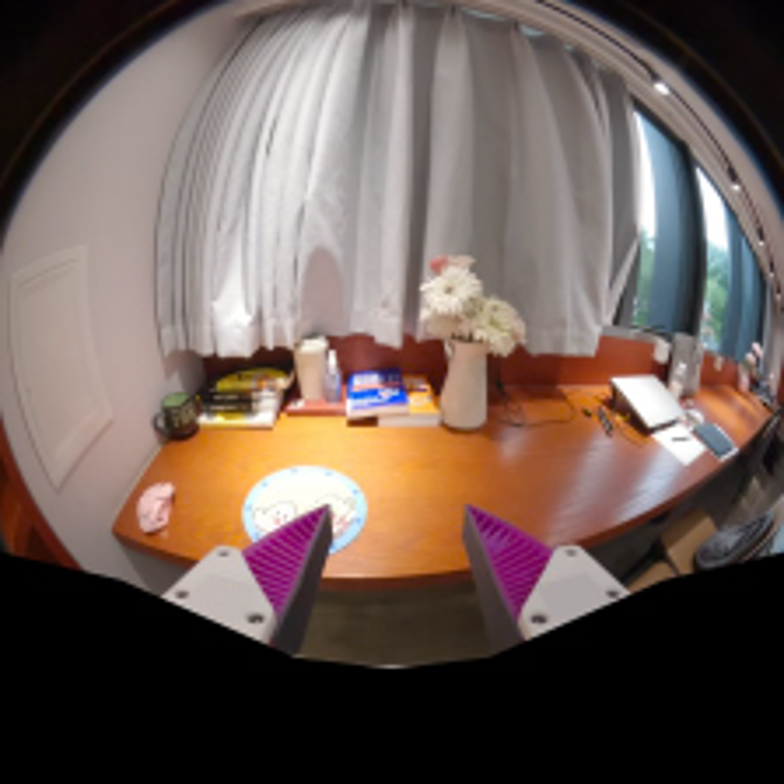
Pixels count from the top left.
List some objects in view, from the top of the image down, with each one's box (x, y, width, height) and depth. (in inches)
- white flower: [420, 266, 63, 49]; 22.6 in
- white flower: [472, 298, 53, 59]; 22.8 in
- white flower: [420, 308, 42, 32]; 24.3 in
- white cup: [294, 336, 35, 63]; 28.5 in
- white vase: [441, 340, 45, 90]; 27.6 in
- clear plastic bottle: [326, 350, 17, 52]; 29.6 in
- book: [346, 368, 64, 52]; 30.3 in
- book: [378, 374, 63, 53]; 29.4 in
- silver laptop: [609, 374, 73, 56]; 29.2 in
- dark green mug: [154, 392, 46, 49]; 23.4 in
- book: [200, 406, 76, 24]; 27.0 in
- round blue placemat: [242, 466, 126, 87]; 20.2 in
- pink cloth: [136, 483, 39, 49]; 15.6 in

